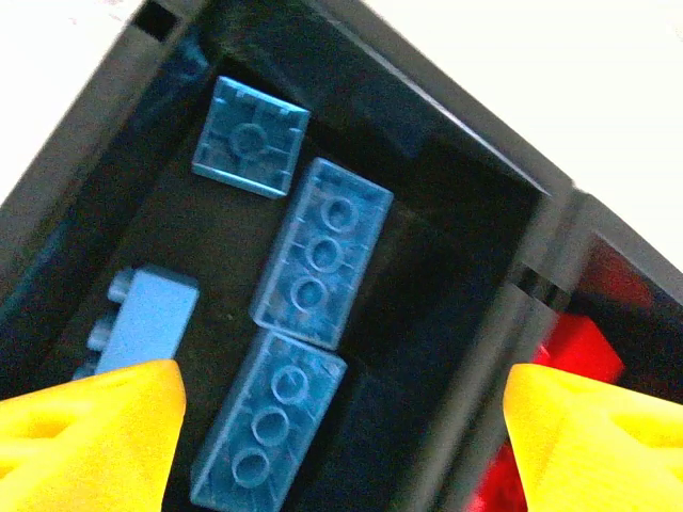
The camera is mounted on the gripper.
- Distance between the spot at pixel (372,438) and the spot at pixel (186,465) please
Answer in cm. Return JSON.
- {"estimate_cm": 8.0}
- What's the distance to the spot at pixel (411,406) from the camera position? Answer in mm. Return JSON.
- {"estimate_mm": 124}
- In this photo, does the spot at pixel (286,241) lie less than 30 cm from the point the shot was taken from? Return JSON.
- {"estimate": true}
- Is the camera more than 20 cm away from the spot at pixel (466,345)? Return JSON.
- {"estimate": false}
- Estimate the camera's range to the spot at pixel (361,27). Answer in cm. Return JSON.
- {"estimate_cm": 10.1}
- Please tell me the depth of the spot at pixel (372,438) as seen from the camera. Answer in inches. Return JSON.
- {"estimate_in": 5.2}
